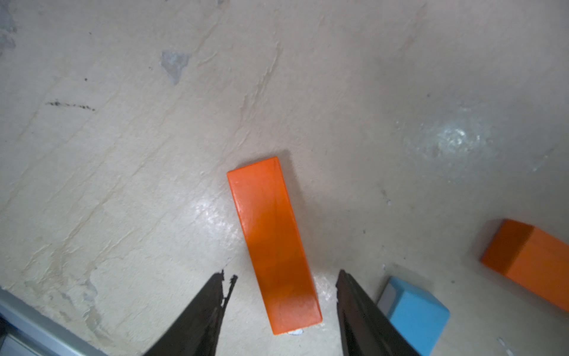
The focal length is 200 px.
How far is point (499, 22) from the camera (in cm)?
10.8
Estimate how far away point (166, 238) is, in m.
0.123
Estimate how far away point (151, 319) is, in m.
0.127
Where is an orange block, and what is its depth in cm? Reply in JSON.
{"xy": [257, 186], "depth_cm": 10.4}
